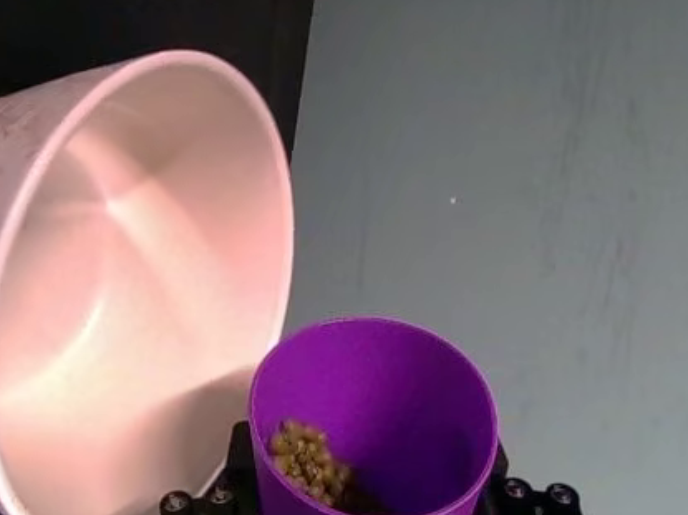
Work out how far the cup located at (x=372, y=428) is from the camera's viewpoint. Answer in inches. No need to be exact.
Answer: Estimated at 6 inches.
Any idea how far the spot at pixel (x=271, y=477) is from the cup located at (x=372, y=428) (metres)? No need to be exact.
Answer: About 0.04 metres, straight-line.
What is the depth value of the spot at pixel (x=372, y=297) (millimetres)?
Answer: Approximately 674 millimetres.
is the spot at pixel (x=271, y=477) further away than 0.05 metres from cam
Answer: yes
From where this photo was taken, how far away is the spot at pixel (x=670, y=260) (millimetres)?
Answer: I'd estimate 508 millimetres.
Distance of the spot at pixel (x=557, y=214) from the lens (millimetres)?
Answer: Maybe 560 millimetres.
